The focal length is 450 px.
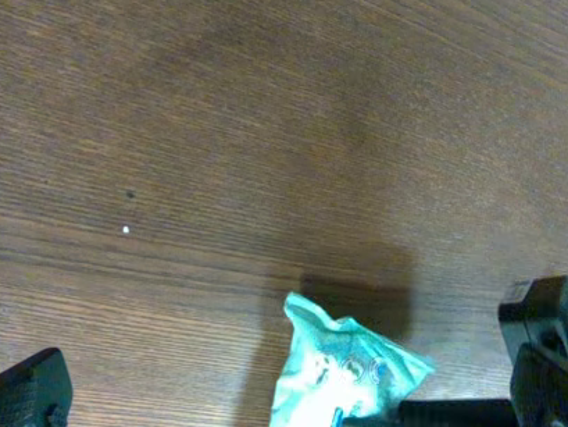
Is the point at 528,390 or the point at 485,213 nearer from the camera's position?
the point at 528,390

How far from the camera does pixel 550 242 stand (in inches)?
11.32

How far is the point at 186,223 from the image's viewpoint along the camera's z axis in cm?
22.2

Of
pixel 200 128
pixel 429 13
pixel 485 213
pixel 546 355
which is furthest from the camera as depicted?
pixel 485 213

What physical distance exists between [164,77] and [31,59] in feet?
0.18

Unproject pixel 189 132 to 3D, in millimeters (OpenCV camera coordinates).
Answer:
(-45, -39, 216)

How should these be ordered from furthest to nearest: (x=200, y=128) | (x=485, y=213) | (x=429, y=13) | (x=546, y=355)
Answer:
(x=485, y=213) > (x=429, y=13) > (x=200, y=128) > (x=546, y=355)

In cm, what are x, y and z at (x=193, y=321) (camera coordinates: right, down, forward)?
(-4.6, 5.5, 23.0)

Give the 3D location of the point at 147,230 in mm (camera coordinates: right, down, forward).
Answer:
(-65, 8, 218)

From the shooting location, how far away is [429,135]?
0.25 meters

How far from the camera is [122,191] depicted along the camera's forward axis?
0.21 metres

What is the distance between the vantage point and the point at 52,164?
202mm

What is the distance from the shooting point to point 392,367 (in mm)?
222

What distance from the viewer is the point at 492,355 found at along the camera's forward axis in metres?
0.29

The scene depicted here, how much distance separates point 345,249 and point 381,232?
0.02 metres

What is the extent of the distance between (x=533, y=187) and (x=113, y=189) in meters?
0.24

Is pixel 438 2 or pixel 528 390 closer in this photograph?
pixel 528 390

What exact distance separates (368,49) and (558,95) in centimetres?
13.2

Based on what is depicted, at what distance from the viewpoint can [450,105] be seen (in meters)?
0.25

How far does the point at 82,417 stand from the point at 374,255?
0.17 metres

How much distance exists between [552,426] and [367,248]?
17.2cm

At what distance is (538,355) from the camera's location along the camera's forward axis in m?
0.09

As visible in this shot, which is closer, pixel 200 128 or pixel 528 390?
pixel 528 390
